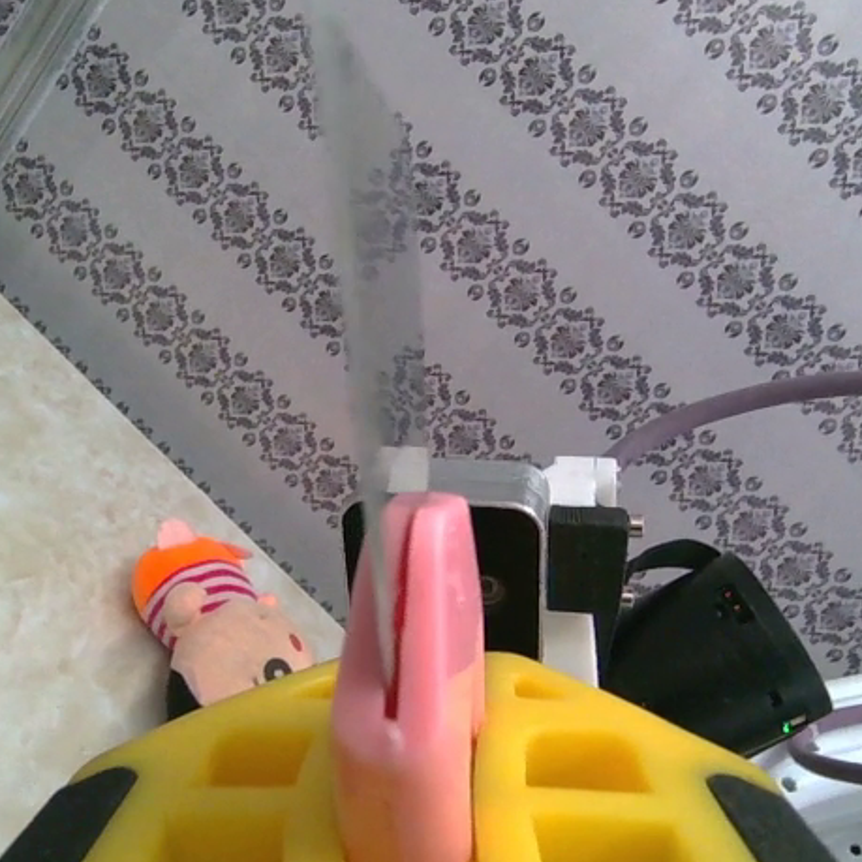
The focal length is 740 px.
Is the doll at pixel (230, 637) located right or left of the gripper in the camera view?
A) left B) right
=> A
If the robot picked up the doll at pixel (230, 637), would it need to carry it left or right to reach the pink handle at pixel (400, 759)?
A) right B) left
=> A
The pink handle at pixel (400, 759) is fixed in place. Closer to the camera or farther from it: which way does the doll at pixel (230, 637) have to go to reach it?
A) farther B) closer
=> B
